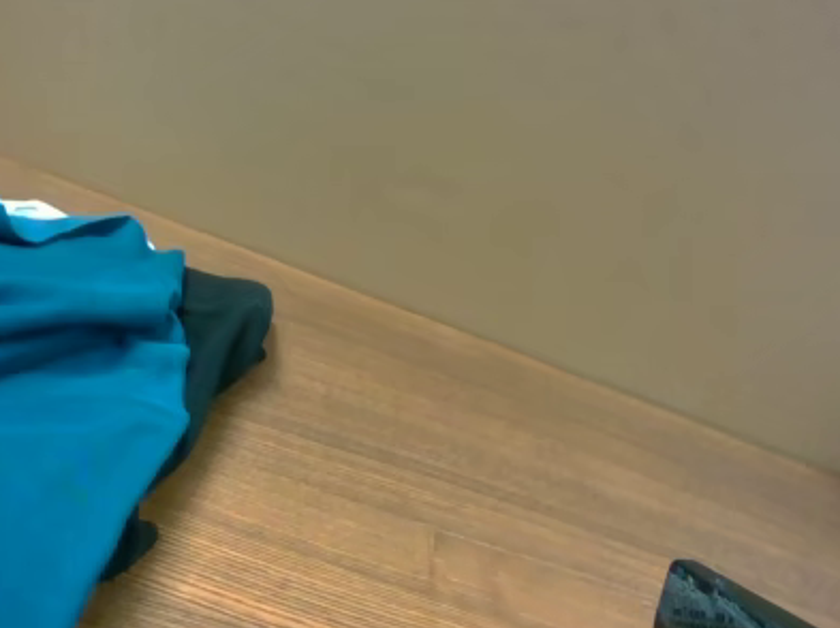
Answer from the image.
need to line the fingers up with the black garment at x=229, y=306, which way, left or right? Left.
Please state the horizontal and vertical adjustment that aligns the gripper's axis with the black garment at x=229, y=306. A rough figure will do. Left 7 cm; down 10 cm.
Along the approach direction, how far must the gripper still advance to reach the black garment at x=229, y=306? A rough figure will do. 35 cm.
